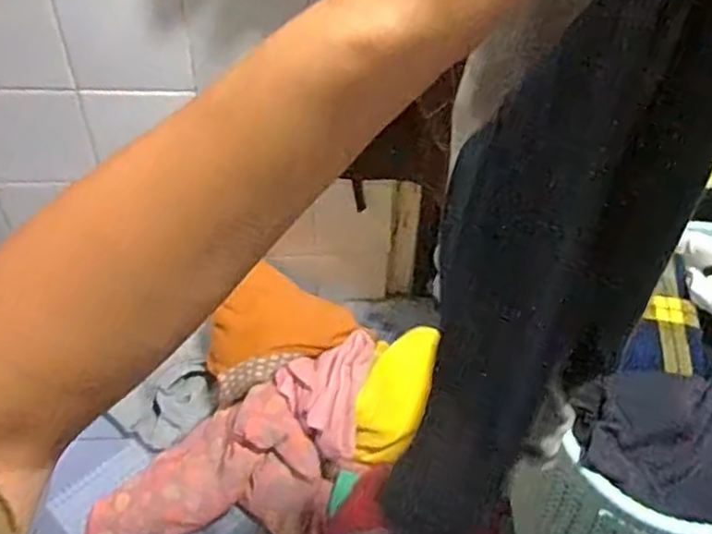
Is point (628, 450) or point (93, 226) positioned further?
point (628, 450)

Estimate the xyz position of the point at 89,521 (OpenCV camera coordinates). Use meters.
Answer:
(-0.335, 0.321, 0.933)

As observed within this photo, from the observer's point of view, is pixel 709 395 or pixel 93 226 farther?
pixel 709 395

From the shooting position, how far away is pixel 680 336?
728 millimetres

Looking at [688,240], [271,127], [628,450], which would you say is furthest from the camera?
[688,240]

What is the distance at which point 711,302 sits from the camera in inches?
29.68

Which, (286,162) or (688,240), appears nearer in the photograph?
(286,162)

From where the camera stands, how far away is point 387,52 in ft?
0.648

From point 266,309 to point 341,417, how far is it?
0.244 metres

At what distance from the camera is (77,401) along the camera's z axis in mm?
272

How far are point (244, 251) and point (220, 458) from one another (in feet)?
2.503

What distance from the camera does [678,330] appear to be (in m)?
0.731

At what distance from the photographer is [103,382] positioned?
0.881ft

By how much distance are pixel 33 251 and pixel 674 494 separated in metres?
0.603

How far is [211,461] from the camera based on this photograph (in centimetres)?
96.2

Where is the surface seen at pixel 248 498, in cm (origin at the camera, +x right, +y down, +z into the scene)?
(-13.4, 29.4, 91.8)

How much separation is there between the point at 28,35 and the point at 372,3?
32.02 inches

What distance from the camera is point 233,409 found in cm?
98.7

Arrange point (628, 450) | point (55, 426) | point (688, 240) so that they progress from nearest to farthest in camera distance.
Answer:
1. point (55, 426)
2. point (628, 450)
3. point (688, 240)

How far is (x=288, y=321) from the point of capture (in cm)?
109.9

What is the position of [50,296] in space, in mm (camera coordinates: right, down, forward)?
(-102, 9, 245)

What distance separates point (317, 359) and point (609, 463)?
0.458m

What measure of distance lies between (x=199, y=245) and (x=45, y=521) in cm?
85.3
